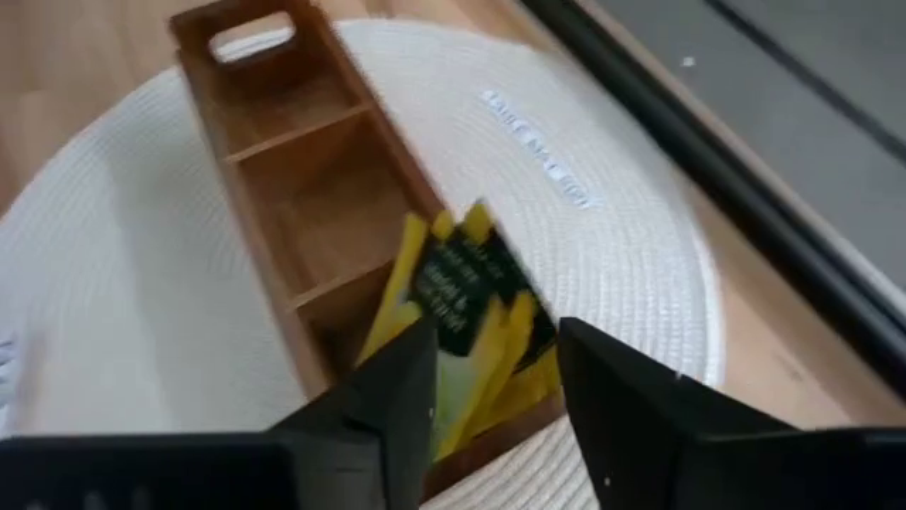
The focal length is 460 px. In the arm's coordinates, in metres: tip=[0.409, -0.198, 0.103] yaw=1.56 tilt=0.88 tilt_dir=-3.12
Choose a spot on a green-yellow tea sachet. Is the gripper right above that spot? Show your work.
Green-yellow tea sachet: at (460, 284)
Spot straight below the gripper: (503, 369)
Offset right in the picture ≈ -0.012 m
Offset up in the picture ≈ 0.029 m
Picture right, in the arm's axes = (cos(yaw), sin(yaw)) = (cos(1.56), sin(1.56)) = (0.011, 1.000)
Picture up, in the arm's axes = (-sin(yaw), cos(yaw)) = (-1.000, 0.011)
Move = offset right × picture right + offset up × picture up = -0.012 × (0.011, 1.000) + 0.029 × (-1.000, 0.011) = (-0.029, -0.012) m
Goal = tip + move = (0.409, -0.198) + (-0.029, -0.012) = (0.380, -0.210) m
Length of the move = √((-0.029)² + (-0.012)²) = 0.031 m
Lined up (within 0.02 m)? 0.031 ≥ 0.02, so no
